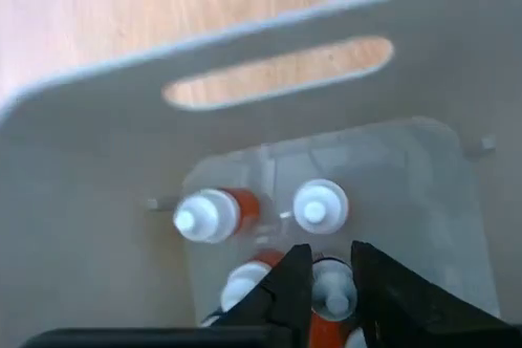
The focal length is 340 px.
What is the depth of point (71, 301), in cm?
8.7
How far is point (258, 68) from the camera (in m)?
0.147
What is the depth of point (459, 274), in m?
0.129
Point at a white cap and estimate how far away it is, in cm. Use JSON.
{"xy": [321, 199], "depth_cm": 10.6}
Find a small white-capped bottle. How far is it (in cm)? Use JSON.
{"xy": [334, 292], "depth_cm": 9.4}
